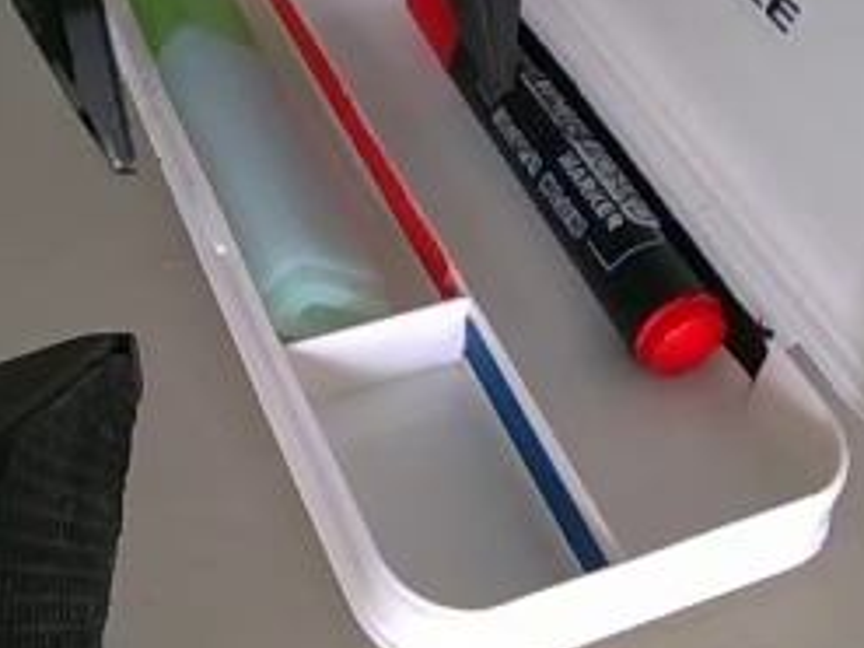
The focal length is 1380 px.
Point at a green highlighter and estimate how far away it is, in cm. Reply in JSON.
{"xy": [288, 218], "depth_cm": 28.4}
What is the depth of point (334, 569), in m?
0.23
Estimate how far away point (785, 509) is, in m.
0.22
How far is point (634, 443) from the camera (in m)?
0.25
